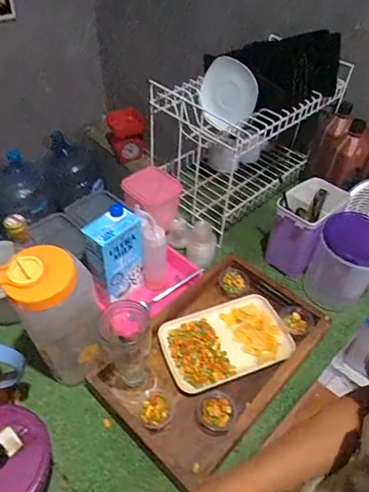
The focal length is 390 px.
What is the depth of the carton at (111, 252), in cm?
74.9
